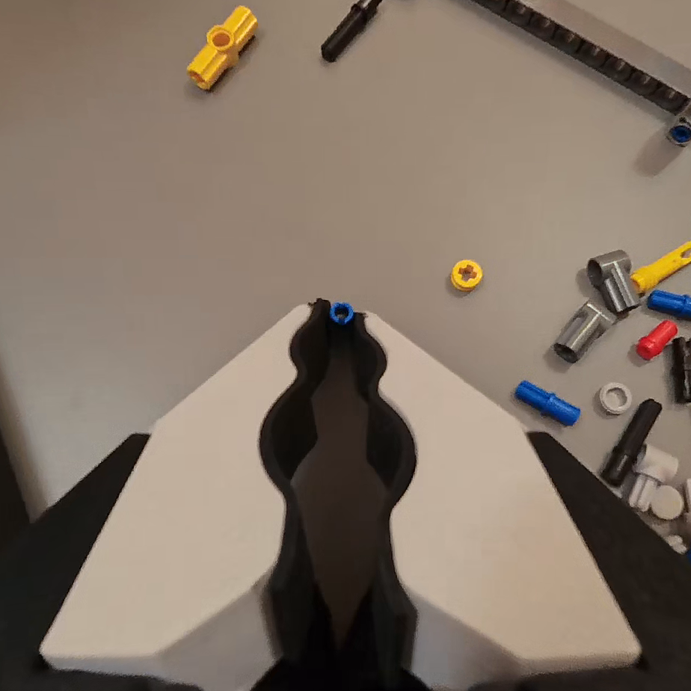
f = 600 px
the yellow connector at (221, 46) camera range	0.174 m
the yellow connector at (221, 46) to the black pin at (350, 25) straight line	0.036 m
the black pin at (350, 25) depth estimate	0.174 m
range to the spot at pixel (157, 499)	0.082 m
d(the spot at pixel (195, 612), the spot at pixel (26, 228))	0.131 m
the spot at pixel (356, 99) camera depth	0.173 m
distance from camera to the spot at pixel (396, 562)	0.073 m
lens-to-spot at pixel (26, 228) distance	0.161 m
